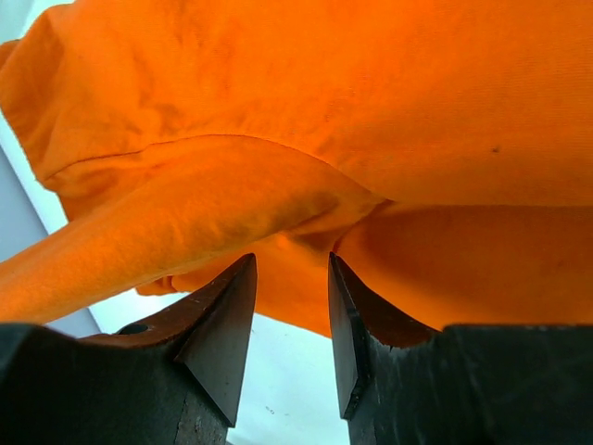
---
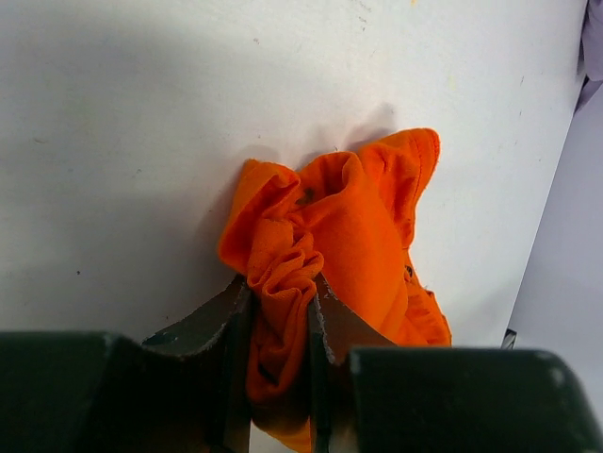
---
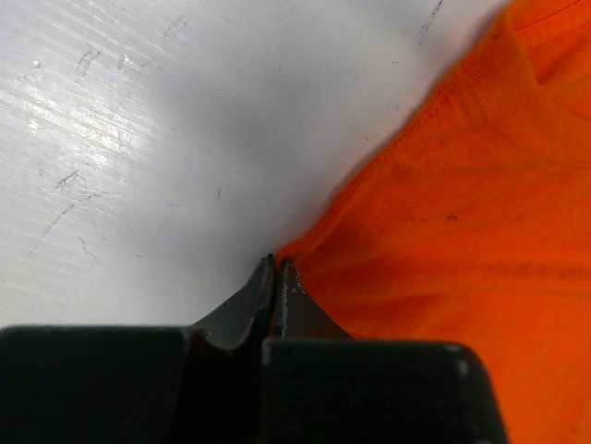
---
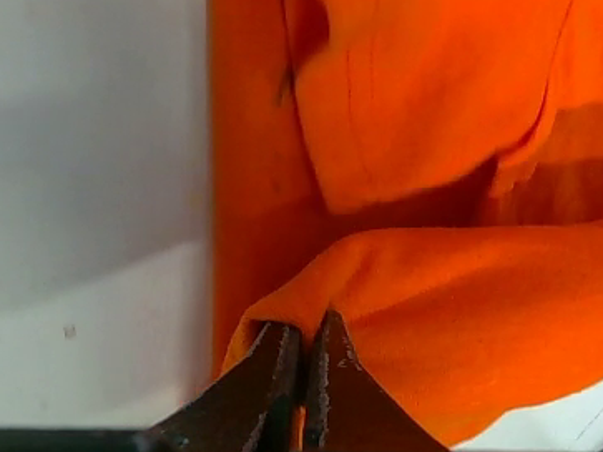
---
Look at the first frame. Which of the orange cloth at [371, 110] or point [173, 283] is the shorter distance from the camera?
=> The orange cloth at [371, 110].
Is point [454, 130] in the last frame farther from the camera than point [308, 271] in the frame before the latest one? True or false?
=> True.
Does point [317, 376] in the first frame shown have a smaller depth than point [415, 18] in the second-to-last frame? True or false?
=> False.
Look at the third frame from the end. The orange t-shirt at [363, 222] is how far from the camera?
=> 0.149 meters.
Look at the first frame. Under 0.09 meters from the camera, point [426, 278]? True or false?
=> False.
